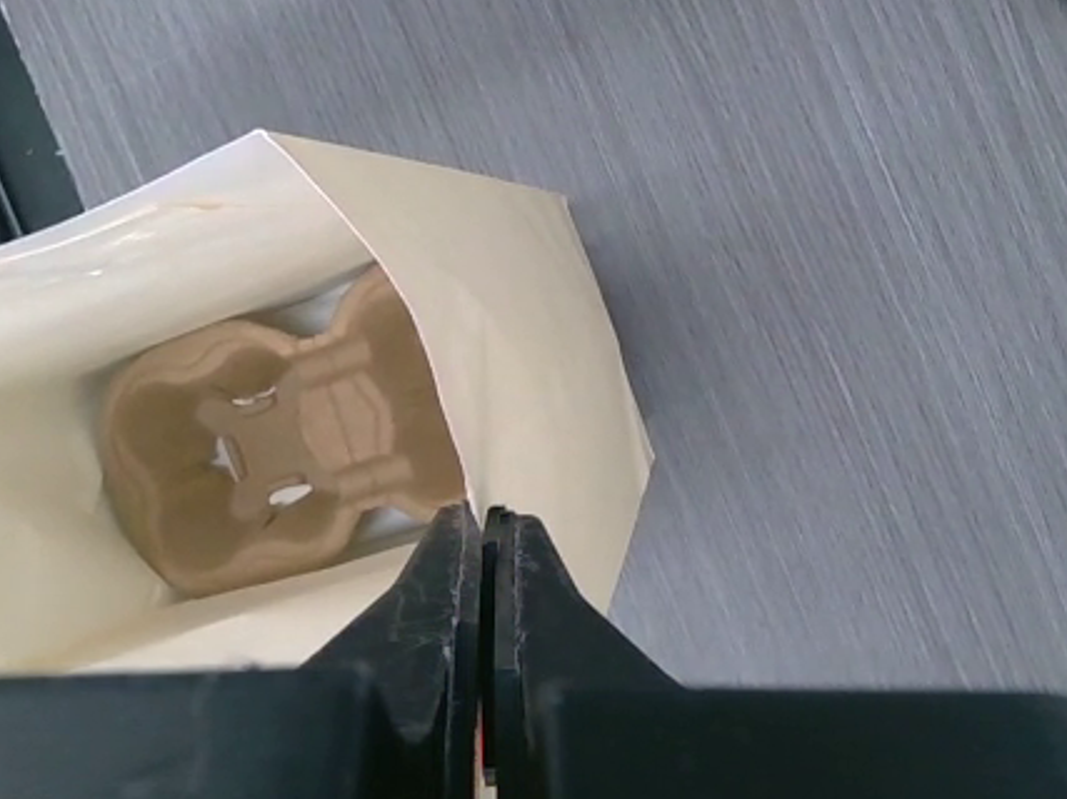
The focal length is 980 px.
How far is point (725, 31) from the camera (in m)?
0.416
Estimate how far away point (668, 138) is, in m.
0.421
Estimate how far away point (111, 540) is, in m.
0.348
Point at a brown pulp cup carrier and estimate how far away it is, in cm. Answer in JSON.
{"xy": [251, 438], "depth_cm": 35.6}
